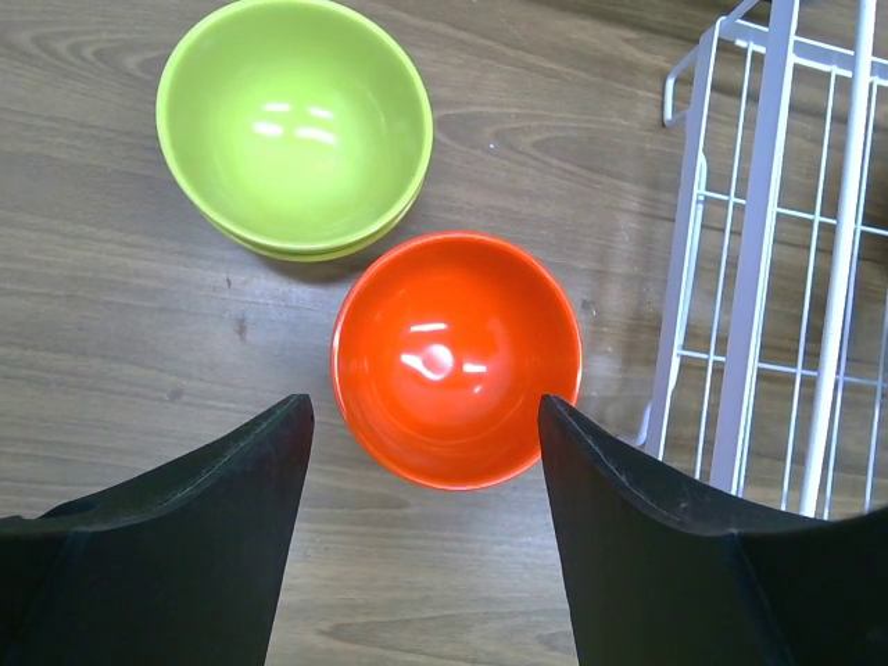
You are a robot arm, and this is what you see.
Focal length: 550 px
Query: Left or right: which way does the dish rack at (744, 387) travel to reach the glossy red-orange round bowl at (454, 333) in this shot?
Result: left
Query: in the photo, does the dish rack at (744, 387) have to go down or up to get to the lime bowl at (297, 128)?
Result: up
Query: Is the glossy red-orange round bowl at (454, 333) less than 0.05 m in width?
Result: no
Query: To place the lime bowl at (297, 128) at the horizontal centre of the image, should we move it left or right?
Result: right
